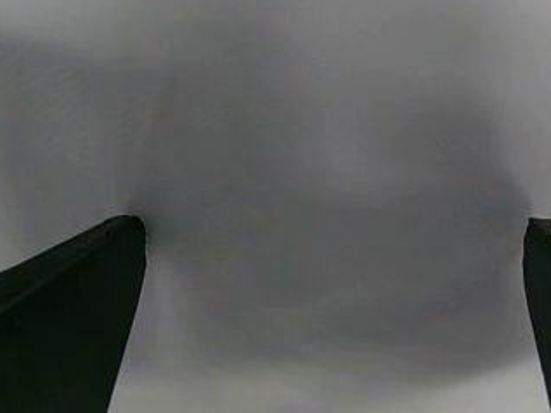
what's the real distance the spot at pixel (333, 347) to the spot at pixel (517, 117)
7.6 cm.
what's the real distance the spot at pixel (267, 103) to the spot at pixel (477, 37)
4.3 cm.
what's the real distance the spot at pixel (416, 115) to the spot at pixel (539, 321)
4.8 cm.
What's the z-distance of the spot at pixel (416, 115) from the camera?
13.5 cm.
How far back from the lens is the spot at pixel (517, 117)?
13.4 cm.
